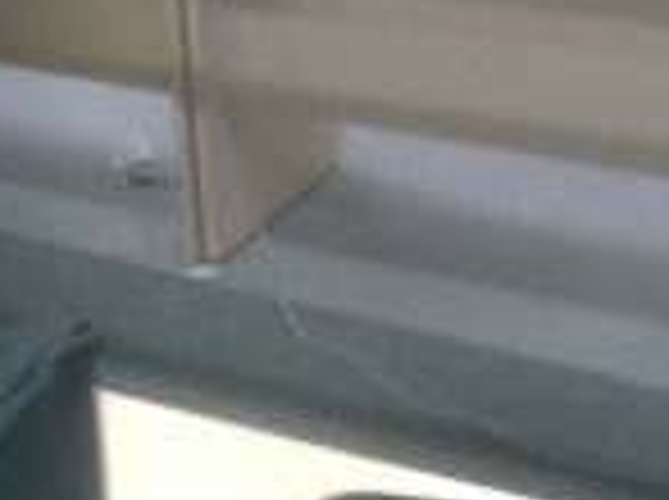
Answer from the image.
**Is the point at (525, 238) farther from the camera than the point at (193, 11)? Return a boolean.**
True

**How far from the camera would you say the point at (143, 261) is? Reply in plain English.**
Roughly 1.94 m from the viewpoint.

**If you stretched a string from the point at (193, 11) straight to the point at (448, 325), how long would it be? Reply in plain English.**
0.68 m or so.

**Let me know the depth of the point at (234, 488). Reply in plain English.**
I'd say 0.40 m.

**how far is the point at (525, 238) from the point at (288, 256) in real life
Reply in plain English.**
Estimated: 0.49 m.

